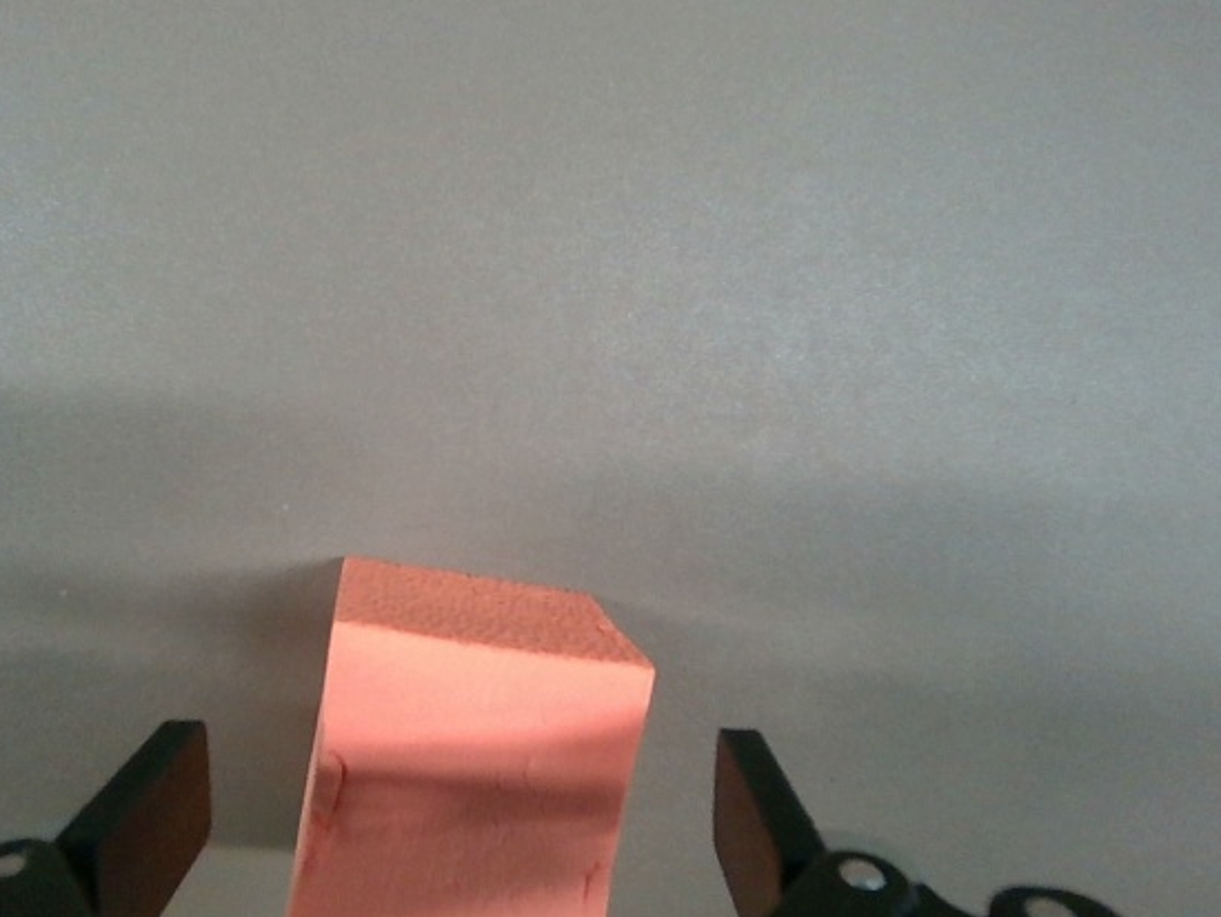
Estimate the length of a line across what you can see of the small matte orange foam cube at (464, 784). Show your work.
True span ~ 5.4 cm
Edges: (313, 760), (620, 810)
Span in the image = sqrt((620 - 313)**2 + (810 - 760)**2) = 311 px
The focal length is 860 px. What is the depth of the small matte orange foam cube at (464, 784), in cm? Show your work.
Distance from the camera = focal length * true span / span in the image = 860 * 5.4 / 311 = 14.9 cm
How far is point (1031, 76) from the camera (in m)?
0.21
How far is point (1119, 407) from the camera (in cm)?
22.5
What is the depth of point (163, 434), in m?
0.19
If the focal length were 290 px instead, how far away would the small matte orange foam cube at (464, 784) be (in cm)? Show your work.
Distance from the camera = focal length * true span / span in the image = 290 * 5.4 / 311 = 5.0 cm
